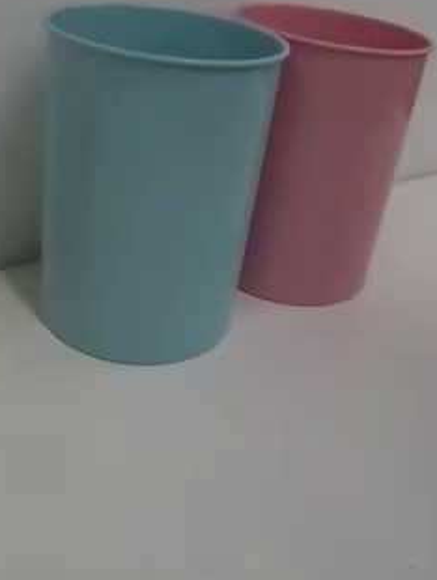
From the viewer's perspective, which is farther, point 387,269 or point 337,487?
point 387,269

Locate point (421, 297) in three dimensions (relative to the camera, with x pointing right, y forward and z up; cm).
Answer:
(17.8, 65.0, -0.6)

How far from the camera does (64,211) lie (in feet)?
1.568

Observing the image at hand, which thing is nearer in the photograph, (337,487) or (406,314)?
(337,487)

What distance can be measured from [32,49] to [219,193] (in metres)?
0.193

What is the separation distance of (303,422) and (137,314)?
12.8cm

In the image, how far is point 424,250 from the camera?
74.0 centimetres

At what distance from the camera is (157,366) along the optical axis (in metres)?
0.516

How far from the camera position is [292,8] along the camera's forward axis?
62.4 cm

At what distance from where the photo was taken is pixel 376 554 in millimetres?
387

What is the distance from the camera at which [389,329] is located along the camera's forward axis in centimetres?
59.7

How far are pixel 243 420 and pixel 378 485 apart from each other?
9.0cm

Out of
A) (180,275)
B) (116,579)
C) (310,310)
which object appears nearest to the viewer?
(116,579)

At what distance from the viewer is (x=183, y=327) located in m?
0.511

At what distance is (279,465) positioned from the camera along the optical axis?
438 mm

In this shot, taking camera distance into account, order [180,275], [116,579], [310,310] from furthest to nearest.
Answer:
[310,310], [180,275], [116,579]

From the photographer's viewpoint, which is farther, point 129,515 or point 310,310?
point 310,310

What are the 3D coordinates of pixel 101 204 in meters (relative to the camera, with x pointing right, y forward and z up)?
(-0.073, 0.458, 0.054)

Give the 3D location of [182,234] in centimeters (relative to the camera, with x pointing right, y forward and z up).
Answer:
(-2.3, 46.8, 3.6)

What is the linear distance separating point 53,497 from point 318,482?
0.147 meters

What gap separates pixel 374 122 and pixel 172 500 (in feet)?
1.002

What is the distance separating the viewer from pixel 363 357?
55.5 centimetres

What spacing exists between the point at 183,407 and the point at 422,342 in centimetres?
21.1
